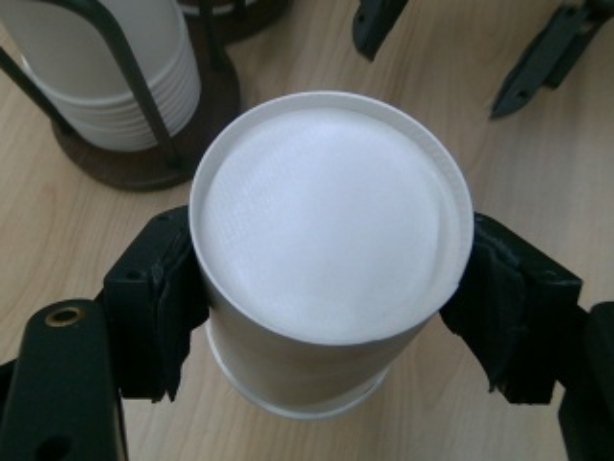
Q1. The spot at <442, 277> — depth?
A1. 77 millimetres

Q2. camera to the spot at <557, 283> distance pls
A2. 73 millimetres

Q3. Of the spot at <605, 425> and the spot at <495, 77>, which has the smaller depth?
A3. The spot at <605, 425>

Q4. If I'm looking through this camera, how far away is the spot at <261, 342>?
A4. 76 millimetres

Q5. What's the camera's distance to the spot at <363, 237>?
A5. 78 millimetres

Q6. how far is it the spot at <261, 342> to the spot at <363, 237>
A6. 27 millimetres

